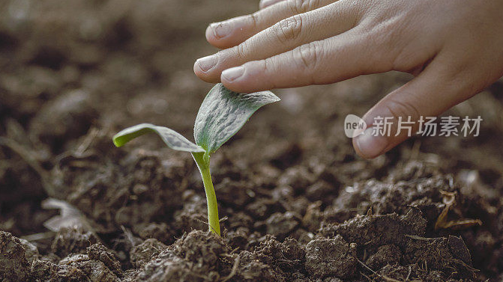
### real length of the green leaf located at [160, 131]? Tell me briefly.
3.4 centimetres.

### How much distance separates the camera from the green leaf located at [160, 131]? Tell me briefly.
Close to 23.1 centimetres.

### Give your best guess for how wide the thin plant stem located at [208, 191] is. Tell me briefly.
Approximately 0.4 centimetres.

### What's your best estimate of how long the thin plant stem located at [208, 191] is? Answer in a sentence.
It's about 3.4 centimetres long.

